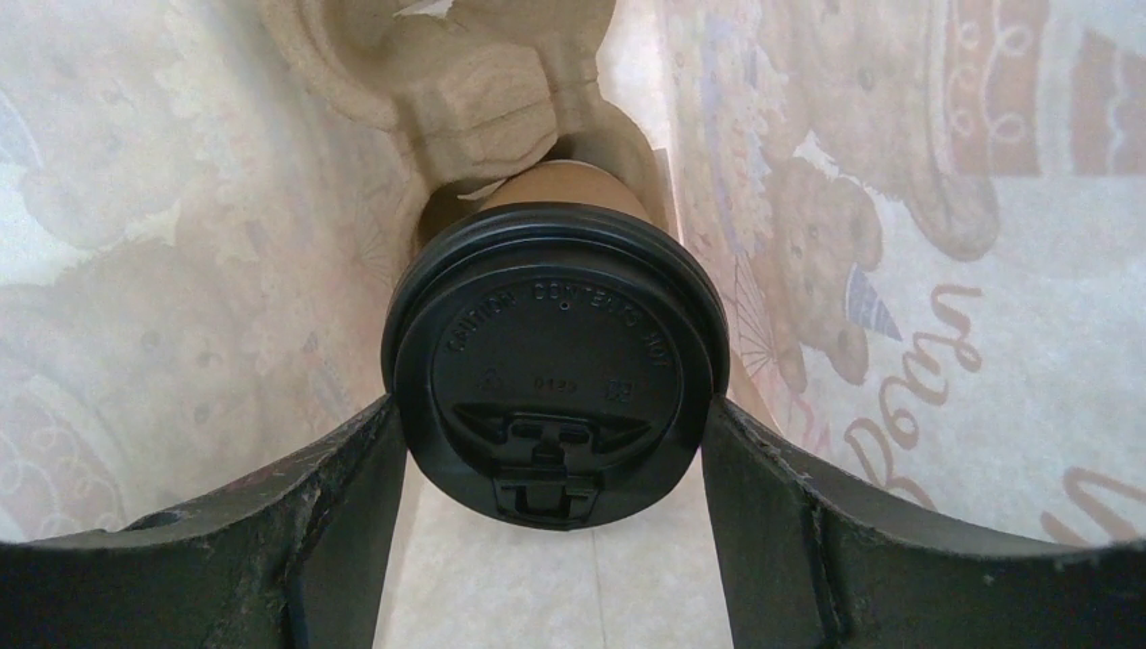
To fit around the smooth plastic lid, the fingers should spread 80 mm.
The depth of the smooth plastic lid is 131 mm.
